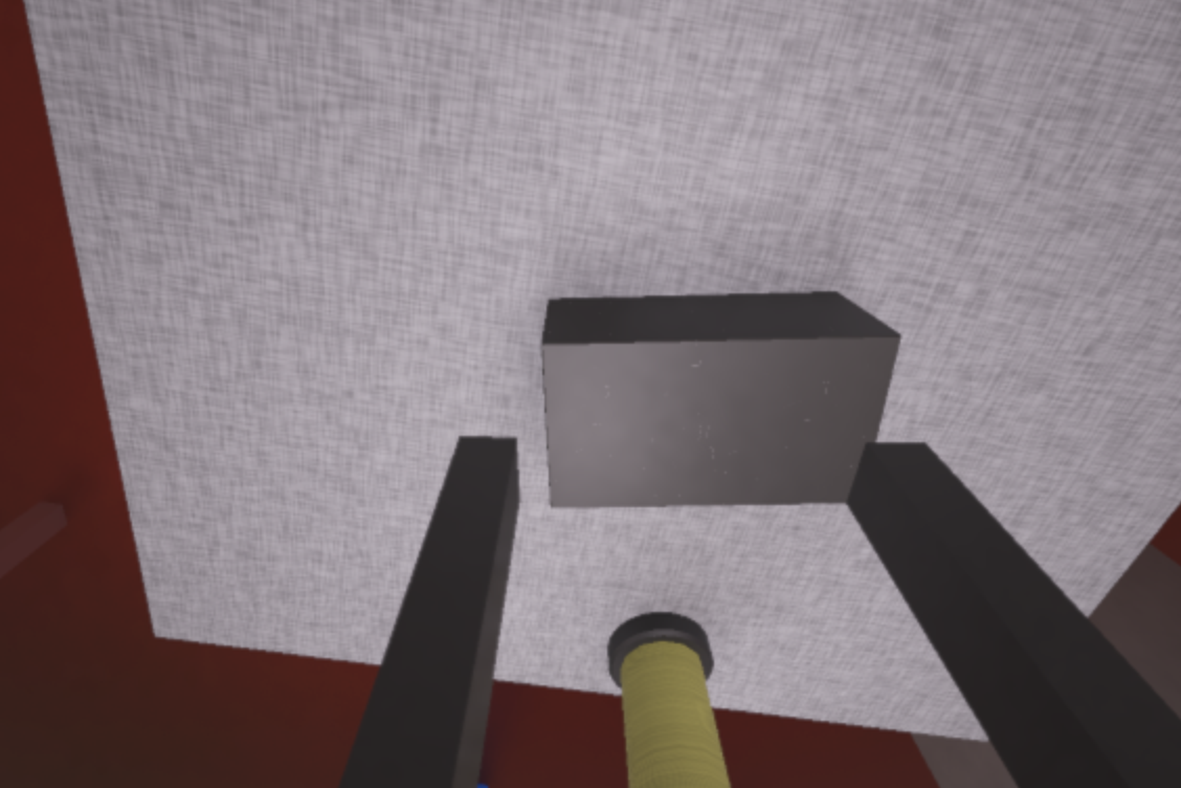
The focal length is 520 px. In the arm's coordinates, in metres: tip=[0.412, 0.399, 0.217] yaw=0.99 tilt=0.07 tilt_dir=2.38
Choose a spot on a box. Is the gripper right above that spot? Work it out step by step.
Box: pixel (710, 399)
Where the gripper would land: (610, 227)
Gap right in the image ~ 0.051 m
Gap up in the image ~ -0.076 m
Image right, in the arm's axes = (cos(yaw), sin(yaw)) = (cos(0.99), sin(0.99)) = (0.549, 0.836)
Image up, in the arm's axes = (-sin(yaw), cos(yaw)) = (-0.836, 0.549)
Move = gap right * image right + gap up * image up = 0.051 * (0.549, 0.836) + (-0.076) * (-0.836, 0.549) = (0.092, 0.001) m
Goal = tip + move = (0.412, 0.399) + (0.092, 0.001) = (0.504, 0.400) m
Distance to move = sqrt(0.092**2 + 0.001**2) = 0.092 m
Lined up (within 0.02 m)? 0.092 >= 0.02, so no
